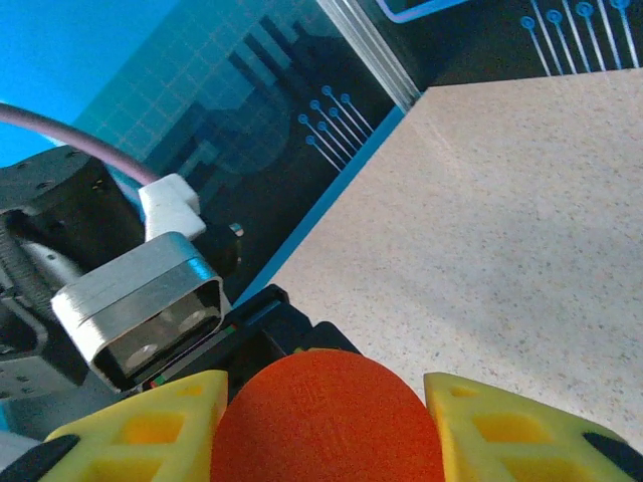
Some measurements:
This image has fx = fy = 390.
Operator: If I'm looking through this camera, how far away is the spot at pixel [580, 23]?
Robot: 45.8 cm
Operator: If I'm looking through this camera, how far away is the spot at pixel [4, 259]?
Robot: 17.0 cm
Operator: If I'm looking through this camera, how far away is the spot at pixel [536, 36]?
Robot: 51.3 cm
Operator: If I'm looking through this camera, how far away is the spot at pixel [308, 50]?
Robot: 73.0 cm
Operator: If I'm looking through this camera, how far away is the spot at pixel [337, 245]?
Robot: 65.9 cm
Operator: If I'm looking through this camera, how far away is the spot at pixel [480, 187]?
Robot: 51.2 cm
